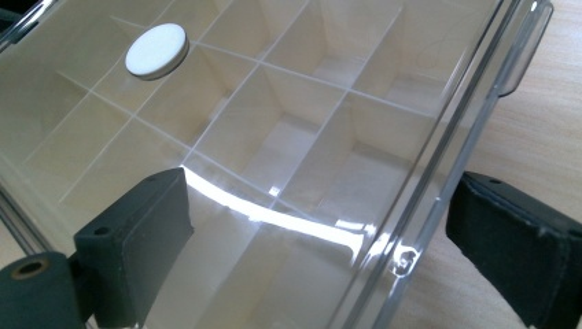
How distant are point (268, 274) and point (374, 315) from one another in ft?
0.30

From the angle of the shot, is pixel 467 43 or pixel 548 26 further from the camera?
pixel 548 26

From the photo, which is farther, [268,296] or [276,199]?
[268,296]

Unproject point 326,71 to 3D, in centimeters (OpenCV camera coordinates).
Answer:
(2.6, -6.7, 21.6)

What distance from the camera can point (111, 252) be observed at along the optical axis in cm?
5.9

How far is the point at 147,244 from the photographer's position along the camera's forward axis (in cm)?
7.0

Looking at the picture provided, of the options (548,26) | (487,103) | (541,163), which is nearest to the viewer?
(487,103)

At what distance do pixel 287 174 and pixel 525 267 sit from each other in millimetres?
133

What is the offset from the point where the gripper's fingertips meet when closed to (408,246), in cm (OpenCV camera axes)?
(2.2, 1.5, -3.4)

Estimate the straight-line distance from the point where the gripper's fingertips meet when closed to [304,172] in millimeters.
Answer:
33

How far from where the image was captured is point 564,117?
0.521ft

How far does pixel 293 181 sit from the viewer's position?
0.461ft

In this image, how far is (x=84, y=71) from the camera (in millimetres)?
244

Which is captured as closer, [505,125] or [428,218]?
[428,218]

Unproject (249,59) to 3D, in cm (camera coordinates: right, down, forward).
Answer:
(-2.4, -6.1, 17.4)

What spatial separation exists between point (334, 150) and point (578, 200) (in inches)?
4.61

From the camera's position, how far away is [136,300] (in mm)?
65

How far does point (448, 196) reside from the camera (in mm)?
79

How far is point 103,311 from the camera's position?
0.06 meters

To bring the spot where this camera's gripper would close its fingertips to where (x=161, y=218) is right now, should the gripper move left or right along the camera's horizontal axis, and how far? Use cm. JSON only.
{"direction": "left", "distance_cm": 4.2}

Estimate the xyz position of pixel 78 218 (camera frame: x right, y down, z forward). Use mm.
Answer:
(-122, 31, 170)

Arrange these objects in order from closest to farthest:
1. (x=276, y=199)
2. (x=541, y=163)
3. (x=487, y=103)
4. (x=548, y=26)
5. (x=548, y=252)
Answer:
(x=548, y=252) → (x=487, y=103) → (x=276, y=199) → (x=541, y=163) → (x=548, y=26)

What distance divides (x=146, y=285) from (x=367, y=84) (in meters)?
0.14

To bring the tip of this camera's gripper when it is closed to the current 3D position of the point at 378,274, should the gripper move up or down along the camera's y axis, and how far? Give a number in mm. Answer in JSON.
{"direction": "down", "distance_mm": 22}

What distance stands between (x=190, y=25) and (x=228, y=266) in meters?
0.20

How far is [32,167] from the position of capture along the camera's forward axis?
0.20 metres
